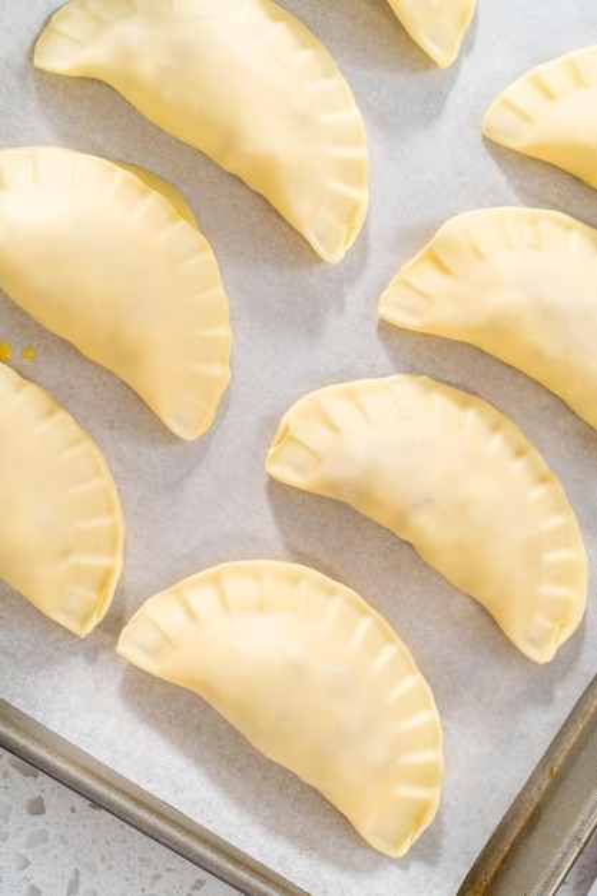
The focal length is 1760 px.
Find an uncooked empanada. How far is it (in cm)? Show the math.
Position in the image: (304, 687)
Edges: (178, 584), (438, 793)
Size in pixels = sqrt((438 - 178)**2 + (793 - 584)**2) = 334 px
Real size ~ 11.0 cm
Depth = focal length * real size / size in pixels = 1760 * 11.0 / 334 = 58.0 cm
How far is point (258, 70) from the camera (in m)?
0.582
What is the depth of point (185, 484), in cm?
58.9
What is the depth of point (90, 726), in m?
0.578
